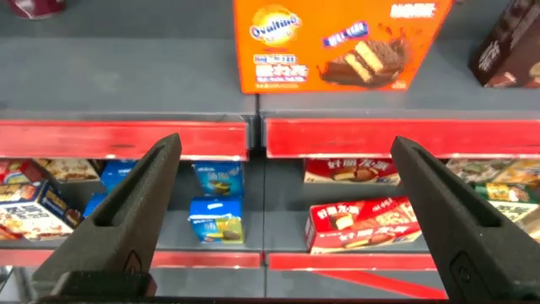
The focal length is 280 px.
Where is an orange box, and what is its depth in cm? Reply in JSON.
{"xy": [317, 45], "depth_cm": 24.6}
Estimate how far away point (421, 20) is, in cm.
22.8
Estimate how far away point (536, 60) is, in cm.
26.1
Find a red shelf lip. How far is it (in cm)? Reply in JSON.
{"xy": [35, 138], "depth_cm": 28.5}
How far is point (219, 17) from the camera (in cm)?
40.4
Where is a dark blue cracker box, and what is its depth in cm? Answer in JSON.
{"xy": [214, 218], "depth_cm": 49.9}
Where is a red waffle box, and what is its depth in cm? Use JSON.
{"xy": [349, 225], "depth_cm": 51.7}
